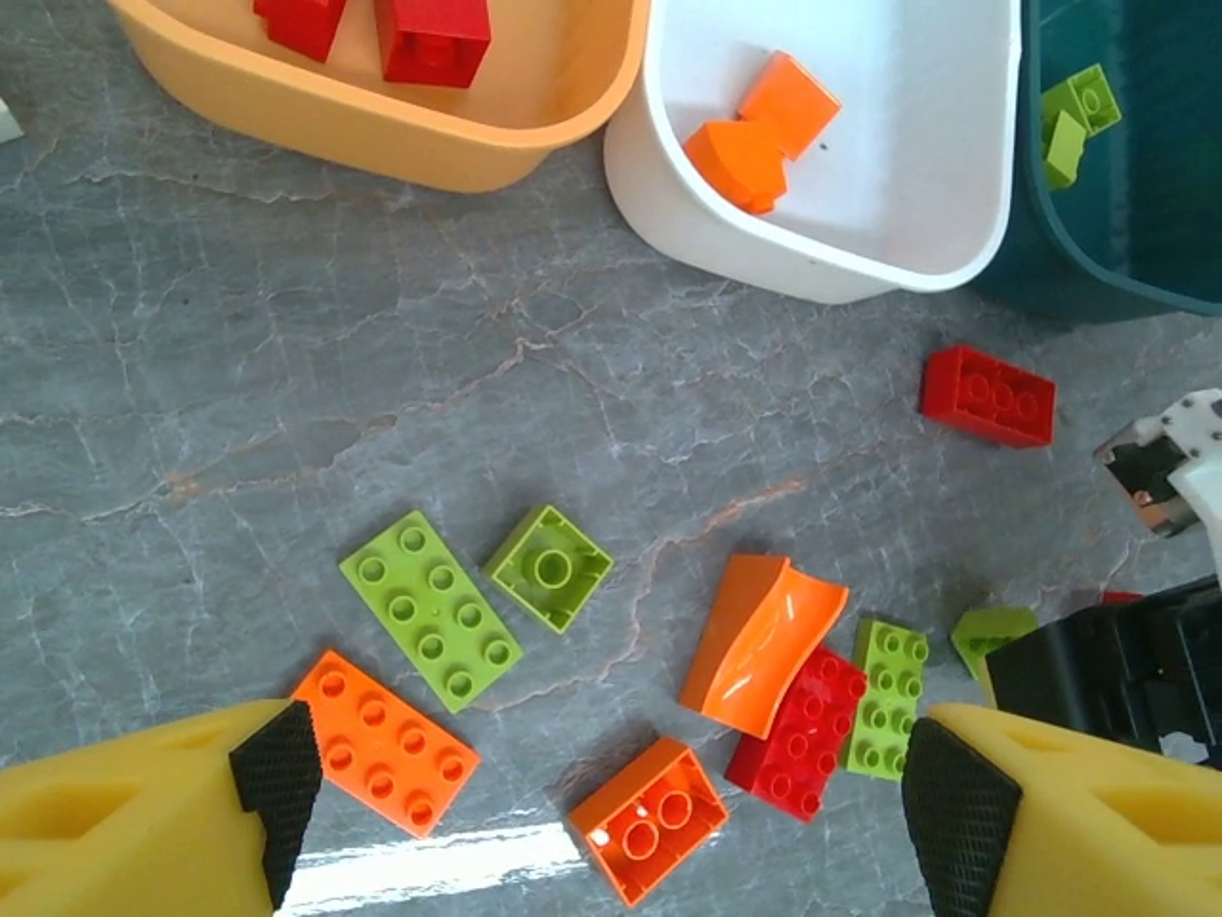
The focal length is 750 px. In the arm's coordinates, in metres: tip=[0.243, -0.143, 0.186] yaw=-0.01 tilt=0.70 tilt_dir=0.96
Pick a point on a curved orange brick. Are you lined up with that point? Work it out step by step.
Curved orange brick: at (774, 612)
Spot straight below the gripper: (397, 622)
Offset right in the image ≈ 0.134 m
Offset up in the image ≈ -0.003 m
Image right, in the arm's axes = (cos(yaw), sin(yaw)) = (cos(-0.01), sin(-0.01)) = (1.000, -0.010)
Image up, in the arm's axes = (-sin(yaw), cos(yaw)) = (0.010, 1.000)
Move = offset right * image right + offset up * image up = 0.134 * (1.000, -0.010) + (-0.003) * (0.010, 1.000) = (0.134, -0.004) m
New position = tip + move = (0.243, -0.143) + (0.134, -0.004) = (0.377, -0.147) m
Length of the move = sqrt(0.134^2 + (-0.004)^2) = 0.134 m
Lined up (within 0.02 m)? 0.134 >= 0.02, so no
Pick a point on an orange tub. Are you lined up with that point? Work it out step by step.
Orange tub: at (562, 62)
Spot straight below the gripper: (397, 622)
Offset right in the image ≈ 0.058 m
Offset up in the image ≈ 0.209 m
Image right, in the arm's axes = (cos(yaw), sin(yaw)) = (cos(-0.01), sin(-0.01)) = (1.000, -0.010)
Image up, in the arm's axes = (-sin(yaw), cos(yaw)) = (0.010, 1.000)
Move = offset right * image right + offset up * image up = 0.058 * (1.000, -0.010) + 0.209 * (0.010, 1.000) = (0.060, 0.208) m
New position = tip + move = (0.243, -0.143) + (0.060, 0.208) = (0.303, 0.065) m
Length of the move = sqrt(0.060^2 + 0.208^2) = 0.216 m
Lined up (within 0.02 m)? 0.216 >= 0.02, so no
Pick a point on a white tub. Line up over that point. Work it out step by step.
White tub: at (898, 201)
Spot straight below the gripper: (397, 622)
Offset right in the image ≈ 0.222 m
Offset up in the image ≈ 0.179 m
Image right, in the arm's axes = (cos(yaw), sin(yaw)) = (cos(-0.01), sin(-0.01)) = (1.000, -0.010)
Image up, in the arm's axes = (-sin(yaw), cos(yaw)) = (0.010, 1.000)
Move = offset right * image right + offset up * image up = 0.222 * (1.000, -0.010) + 0.179 * (0.010, 1.000) = (0.224, 0.177) m
New position = tip + move = (0.243, -0.143) + (0.224, 0.177) = (0.467, 0.034) m
Length of the move = sqrt(0.224^2 + 0.177^2) = 0.285 m
Lined up to begin with (within 0.02 m)? 0.285 >= 0.02, so no
